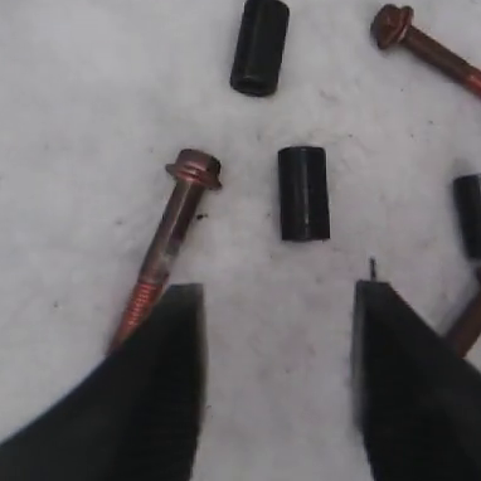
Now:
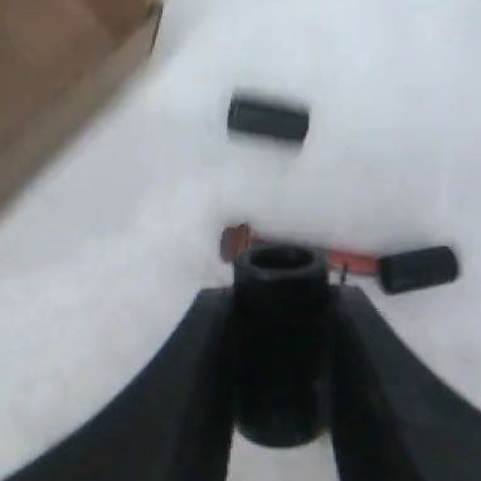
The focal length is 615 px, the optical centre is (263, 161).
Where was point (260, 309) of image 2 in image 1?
moved
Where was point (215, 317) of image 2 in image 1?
on the gripper
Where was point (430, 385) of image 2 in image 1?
on the gripper
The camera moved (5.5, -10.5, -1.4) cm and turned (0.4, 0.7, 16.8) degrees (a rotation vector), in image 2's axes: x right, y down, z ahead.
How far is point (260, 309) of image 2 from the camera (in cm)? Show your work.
Same point in image 1: it moved, so can't triangulate
Depth by eye: about 10.2 cm
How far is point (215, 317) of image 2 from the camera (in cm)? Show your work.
Same point in image 1: it moves with the camera, so can't triangulate
Depth by eye: about 9.9 cm
